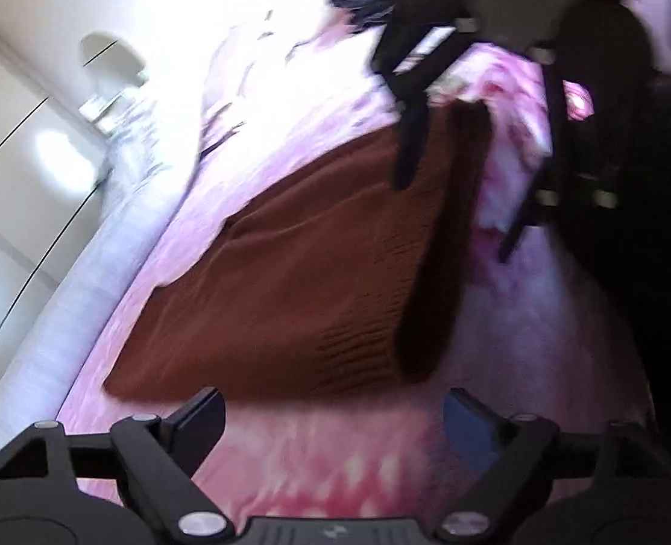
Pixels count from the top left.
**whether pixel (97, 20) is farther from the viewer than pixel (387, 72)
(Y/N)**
Y

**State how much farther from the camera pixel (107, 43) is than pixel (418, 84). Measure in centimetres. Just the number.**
140.1

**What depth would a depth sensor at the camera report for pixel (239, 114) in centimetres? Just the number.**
104.8

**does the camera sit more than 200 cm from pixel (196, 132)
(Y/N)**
N

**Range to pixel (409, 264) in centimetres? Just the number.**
22.0

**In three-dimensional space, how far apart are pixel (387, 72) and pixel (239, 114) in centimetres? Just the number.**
88.7

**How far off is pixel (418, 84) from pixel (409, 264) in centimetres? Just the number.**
10.4

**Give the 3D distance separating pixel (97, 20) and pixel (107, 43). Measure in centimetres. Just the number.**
12.2

